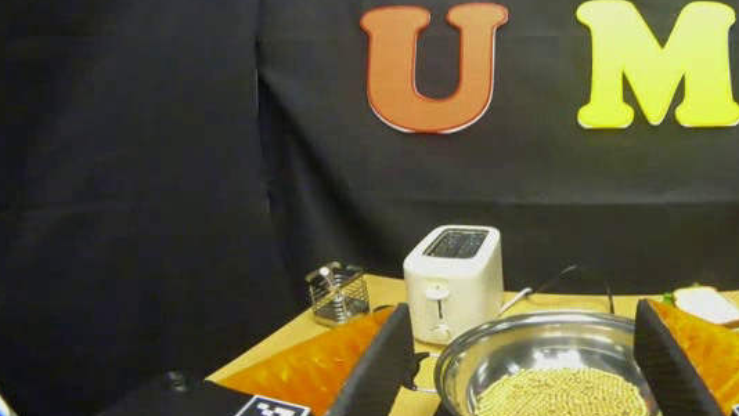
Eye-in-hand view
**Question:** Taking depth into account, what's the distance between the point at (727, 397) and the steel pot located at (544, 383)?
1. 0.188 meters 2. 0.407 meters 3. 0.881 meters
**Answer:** 2

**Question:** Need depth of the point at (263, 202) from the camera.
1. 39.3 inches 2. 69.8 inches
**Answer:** 1

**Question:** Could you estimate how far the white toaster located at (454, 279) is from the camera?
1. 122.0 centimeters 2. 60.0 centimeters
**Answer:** 2

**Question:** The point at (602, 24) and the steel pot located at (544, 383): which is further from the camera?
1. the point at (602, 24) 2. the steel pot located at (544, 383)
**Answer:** 1

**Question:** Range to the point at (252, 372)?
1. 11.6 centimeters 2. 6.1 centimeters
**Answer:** 1

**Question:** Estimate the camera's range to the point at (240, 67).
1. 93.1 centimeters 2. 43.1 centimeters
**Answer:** 1

